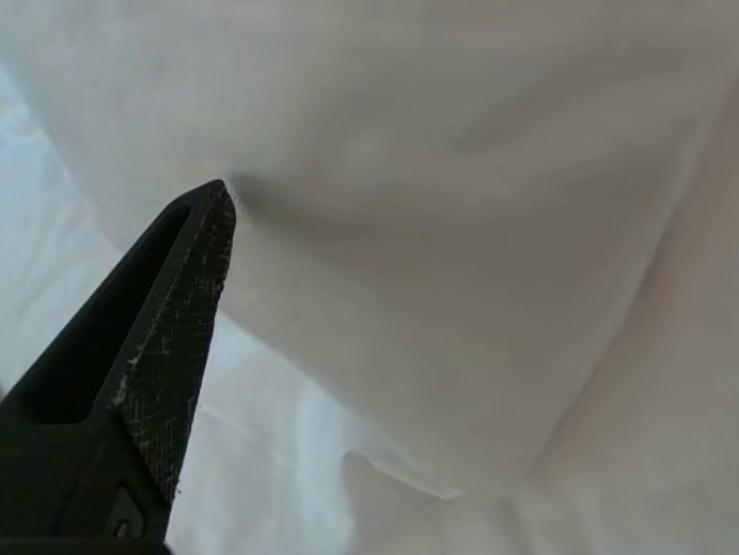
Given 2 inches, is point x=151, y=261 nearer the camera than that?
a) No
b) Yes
a
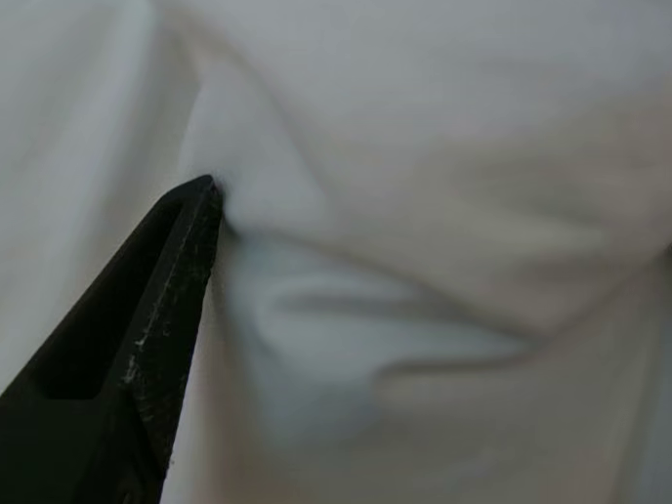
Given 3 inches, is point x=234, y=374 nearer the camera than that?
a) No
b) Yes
a
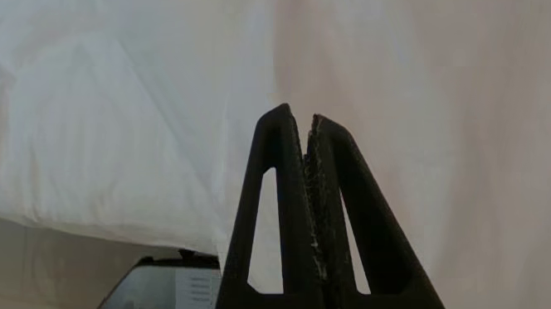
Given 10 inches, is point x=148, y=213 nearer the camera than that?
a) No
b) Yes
a
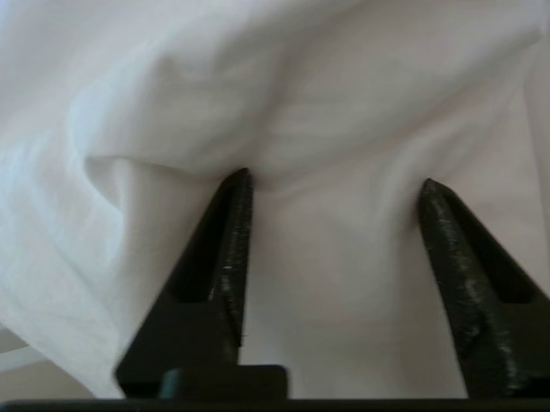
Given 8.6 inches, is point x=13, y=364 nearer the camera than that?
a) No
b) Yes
a
